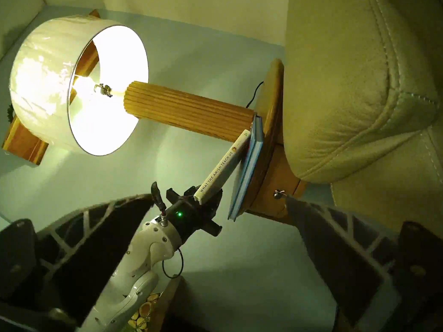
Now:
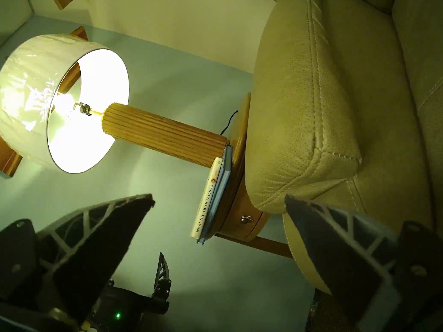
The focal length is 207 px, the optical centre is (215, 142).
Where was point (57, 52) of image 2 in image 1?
[71, 32]
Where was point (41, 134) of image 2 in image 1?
[62, 116]
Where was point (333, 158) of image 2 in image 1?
[412, 101]
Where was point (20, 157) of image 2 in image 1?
[46, 144]
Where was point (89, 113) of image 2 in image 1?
[109, 94]
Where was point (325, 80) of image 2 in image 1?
[387, 11]
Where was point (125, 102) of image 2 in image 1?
[145, 80]
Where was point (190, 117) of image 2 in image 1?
[213, 93]
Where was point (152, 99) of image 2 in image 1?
[172, 77]
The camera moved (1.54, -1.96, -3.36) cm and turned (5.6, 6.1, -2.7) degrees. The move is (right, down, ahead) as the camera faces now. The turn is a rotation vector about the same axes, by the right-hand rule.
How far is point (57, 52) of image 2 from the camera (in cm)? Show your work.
In image 1: (71, 32)
Lens distortion: too large to triangulate
Estimated depth ≈ 52.9 cm
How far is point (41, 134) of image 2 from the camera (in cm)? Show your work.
In image 1: (62, 116)
Lens distortion: too large to triangulate
Estimated depth ≈ 50.3 cm
